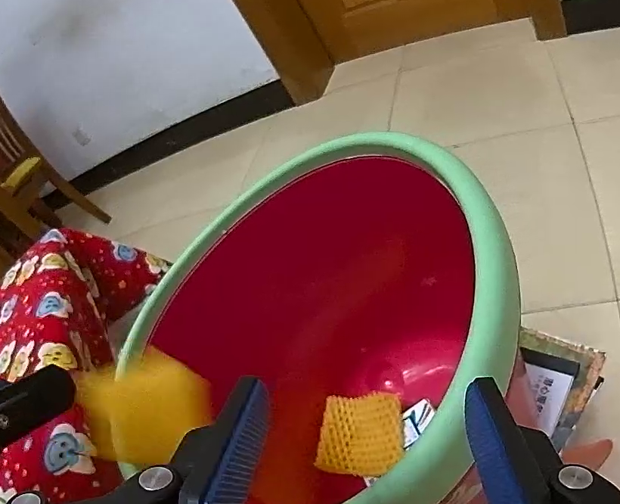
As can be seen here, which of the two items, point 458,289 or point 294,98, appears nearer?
point 458,289

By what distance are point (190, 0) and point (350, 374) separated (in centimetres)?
148.5

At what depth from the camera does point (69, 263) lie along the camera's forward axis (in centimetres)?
42.7

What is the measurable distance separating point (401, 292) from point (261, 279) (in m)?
0.12

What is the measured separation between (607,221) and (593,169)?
15.4cm

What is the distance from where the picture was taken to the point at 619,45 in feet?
3.42

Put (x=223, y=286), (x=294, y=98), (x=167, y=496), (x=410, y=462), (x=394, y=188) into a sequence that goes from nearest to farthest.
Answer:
(x=167, y=496)
(x=410, y=462)
(x=394, y=188)
(x=223, y=286)
(x=294, y=98)

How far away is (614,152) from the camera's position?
0.84m

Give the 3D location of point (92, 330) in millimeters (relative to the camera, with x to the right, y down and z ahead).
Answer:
(-195, 67, 380)

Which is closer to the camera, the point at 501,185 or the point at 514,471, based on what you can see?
the point at 514,471

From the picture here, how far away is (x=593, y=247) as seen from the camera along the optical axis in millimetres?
735

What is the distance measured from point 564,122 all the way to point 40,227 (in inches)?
66.02

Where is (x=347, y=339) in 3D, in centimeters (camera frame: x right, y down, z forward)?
(3.3, 7.9, 42.0)

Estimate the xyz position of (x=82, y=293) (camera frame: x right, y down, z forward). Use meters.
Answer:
(-0.214, 0.036, 0.401)

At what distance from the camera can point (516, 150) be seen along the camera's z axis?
0.99 meters

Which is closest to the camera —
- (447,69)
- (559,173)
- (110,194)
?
(559,173)

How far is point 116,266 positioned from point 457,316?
392 millimetres

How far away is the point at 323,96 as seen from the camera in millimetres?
1635

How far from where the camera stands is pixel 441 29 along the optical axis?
4.956 ft

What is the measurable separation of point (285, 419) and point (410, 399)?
12.1 cm

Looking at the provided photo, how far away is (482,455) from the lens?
3.76 inches

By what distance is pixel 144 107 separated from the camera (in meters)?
1.87

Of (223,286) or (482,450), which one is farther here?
(223,286)
